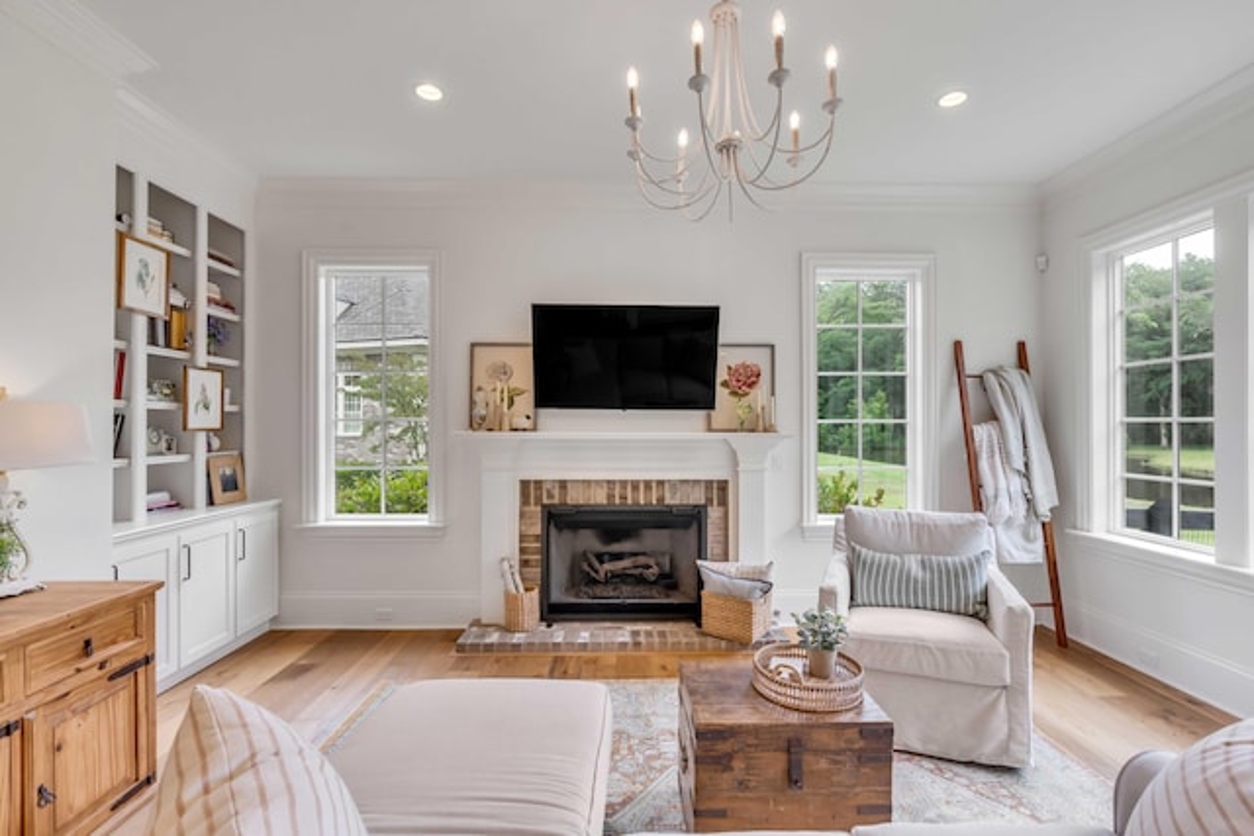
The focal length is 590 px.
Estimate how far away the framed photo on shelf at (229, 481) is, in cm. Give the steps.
Opposite edges: (226, 451), (226, 505)
Physical size ~ 31.2 cm
Size in pixels = 505 - 451 = 54 px
Distance = focal length * physical size / size in pixels = 590 * 31.2 / 54 = 340.9 cm
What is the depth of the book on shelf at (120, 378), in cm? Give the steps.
Opposite edges: (121, 350), (117, 399)
Physical size ~ 23.1 cm
Size in pixels = sqrt((121 - 117)**2 + (399 - 350)**2) = 49 px
Distance = focal length * physical size / size in pixels = 590 * 23.1 / 49 = 278.1 cm
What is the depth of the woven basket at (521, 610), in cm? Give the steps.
Opposite edges: (521, 590), (521, 632)
Physical size ~ 24.6 cm
Size in pixels = 632 - 590 = 42 px
Distance = focal length * physical size / size in pixels = 590 * 24.6 / 42 = 345.6 cm
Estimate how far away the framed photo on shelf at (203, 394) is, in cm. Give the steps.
Opposite edges: (203, 367), (203, 431)
Physical size ~ 34.5 cm
Size in pixels = 431 - 367 = 64 px
Distance = focal length * physical size / size in pixels = 590 * 34.5 / 64 = 318.0 cm
